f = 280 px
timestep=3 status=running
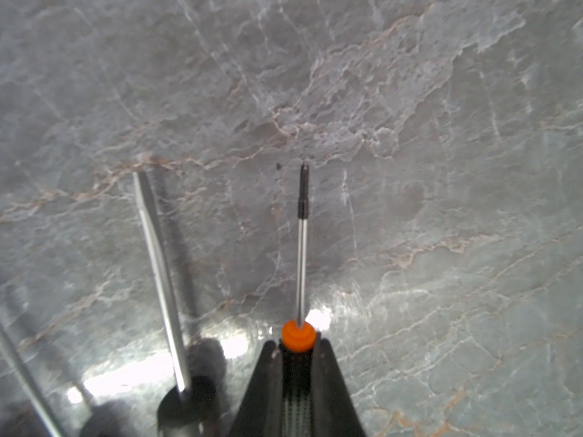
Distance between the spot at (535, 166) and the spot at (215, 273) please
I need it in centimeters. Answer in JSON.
{"result_cm": 13.0}
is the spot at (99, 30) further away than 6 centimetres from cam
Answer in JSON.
{"result": true}
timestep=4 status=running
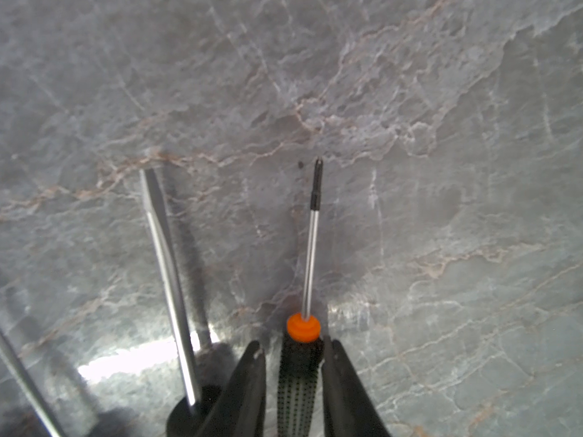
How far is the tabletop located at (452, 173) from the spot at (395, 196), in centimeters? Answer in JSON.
{"result_cm": 2.1}
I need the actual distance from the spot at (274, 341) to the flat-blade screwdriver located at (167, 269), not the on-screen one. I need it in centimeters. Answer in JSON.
{"result_cm": 4.4}
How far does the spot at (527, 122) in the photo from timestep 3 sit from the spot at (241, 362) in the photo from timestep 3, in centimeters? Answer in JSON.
{"result_cm": 14.1}
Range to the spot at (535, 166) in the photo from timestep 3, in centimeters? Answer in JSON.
{"result_cm": 11.0}
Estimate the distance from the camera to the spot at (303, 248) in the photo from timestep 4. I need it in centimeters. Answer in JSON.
{"result_cm": 9.5}
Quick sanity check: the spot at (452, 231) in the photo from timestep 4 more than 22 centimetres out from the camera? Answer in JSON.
{"result": false}
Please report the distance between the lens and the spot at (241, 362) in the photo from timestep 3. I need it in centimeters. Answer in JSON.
{"result_cm": 11.3}
